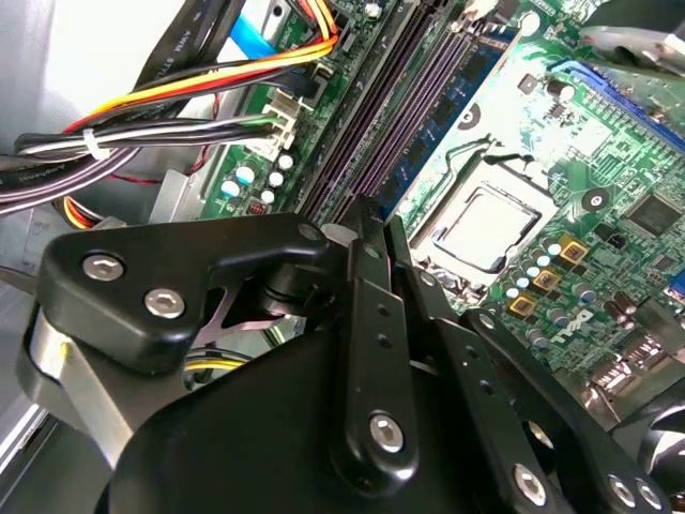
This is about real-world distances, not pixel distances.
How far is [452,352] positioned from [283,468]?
46 millimetres

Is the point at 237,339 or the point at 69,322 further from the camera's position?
the point at 237,339

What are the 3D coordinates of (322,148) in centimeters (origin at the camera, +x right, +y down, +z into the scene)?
(-0.8, -4.4, 17.5)

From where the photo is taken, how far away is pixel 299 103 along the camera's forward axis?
0.541 ft

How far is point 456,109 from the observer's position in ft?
0.489

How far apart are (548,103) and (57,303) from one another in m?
0.181

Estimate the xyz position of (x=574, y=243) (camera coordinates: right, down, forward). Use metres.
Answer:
(0.109, -0.005, 0.197)

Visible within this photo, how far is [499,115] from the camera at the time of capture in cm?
17.4

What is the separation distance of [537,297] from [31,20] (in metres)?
0.265

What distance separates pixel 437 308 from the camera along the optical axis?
113mm

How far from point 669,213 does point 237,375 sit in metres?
0.214

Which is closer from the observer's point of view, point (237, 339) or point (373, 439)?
point (373, 439)

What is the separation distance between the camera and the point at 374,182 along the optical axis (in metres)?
0.184

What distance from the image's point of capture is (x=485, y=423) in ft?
0.239

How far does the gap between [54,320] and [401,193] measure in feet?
0.394

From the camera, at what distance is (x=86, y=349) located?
0.223 feet

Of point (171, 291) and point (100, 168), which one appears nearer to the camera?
point (171, 291)

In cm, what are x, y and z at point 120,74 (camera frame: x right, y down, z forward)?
(-9.6, -7.8, 18.2)

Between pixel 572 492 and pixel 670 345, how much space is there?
0.169 metres

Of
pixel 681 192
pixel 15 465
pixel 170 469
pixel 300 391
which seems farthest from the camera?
pixel 681 192

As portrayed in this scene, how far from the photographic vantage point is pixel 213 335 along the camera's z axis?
96 mm

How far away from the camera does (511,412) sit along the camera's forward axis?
0.079m

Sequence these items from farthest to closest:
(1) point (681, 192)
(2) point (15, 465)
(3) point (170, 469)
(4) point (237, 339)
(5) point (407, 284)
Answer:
(4) point (237, 339) > (1) point (681, 192) > (2) point (15, 465) > (5) point (407, 284) > (3) point (170, 469)
